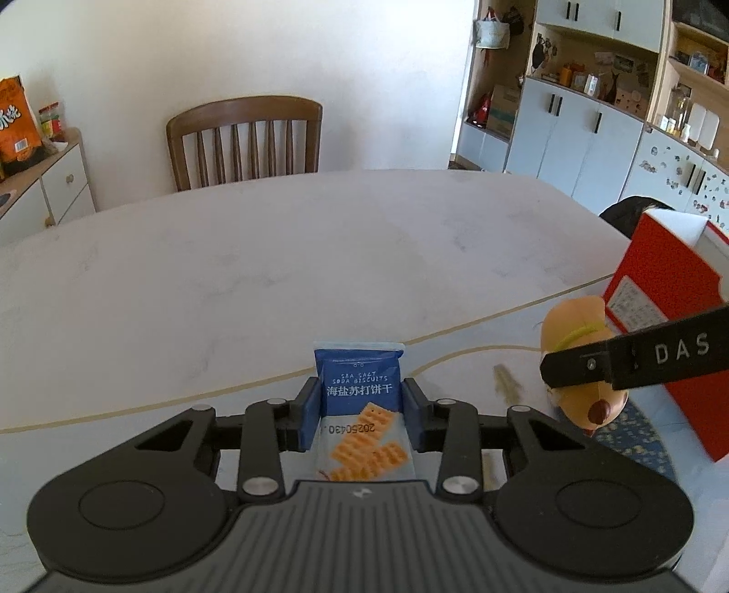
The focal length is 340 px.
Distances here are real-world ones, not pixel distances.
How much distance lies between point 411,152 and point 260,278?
109.4cm

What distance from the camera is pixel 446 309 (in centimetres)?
25.7

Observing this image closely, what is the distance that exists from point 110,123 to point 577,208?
1.17 meters

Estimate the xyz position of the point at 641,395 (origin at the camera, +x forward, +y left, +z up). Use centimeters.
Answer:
(20.0, -22.8, -7.5)

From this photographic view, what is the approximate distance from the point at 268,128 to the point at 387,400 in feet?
3.27

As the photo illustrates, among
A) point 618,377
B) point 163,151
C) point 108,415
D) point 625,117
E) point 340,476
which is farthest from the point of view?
point 625,117

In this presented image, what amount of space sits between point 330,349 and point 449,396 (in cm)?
8.3

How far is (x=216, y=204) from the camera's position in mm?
358

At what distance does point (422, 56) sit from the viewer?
92.4 centimetres

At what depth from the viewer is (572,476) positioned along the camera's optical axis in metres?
0.05

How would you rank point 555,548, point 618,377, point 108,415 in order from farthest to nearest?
point 108,415, point 618,377, point 555,548

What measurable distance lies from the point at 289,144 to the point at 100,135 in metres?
0.61

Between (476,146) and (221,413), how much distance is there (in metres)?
3.04

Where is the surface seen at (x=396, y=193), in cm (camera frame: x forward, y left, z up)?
(40.7, -4.4, 13.6)

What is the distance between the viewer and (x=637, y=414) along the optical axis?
0.19m

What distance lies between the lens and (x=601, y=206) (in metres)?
1.70

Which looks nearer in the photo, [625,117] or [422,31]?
[422,31]

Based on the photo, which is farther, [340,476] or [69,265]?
[69,265]

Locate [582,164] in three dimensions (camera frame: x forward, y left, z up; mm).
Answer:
(1741, -1437, 905)

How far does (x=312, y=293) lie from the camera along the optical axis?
25.9 cm

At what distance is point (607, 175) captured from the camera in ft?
5.19

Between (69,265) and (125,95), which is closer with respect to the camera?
(69,265)

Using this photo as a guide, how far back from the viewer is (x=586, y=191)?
5.829 ft
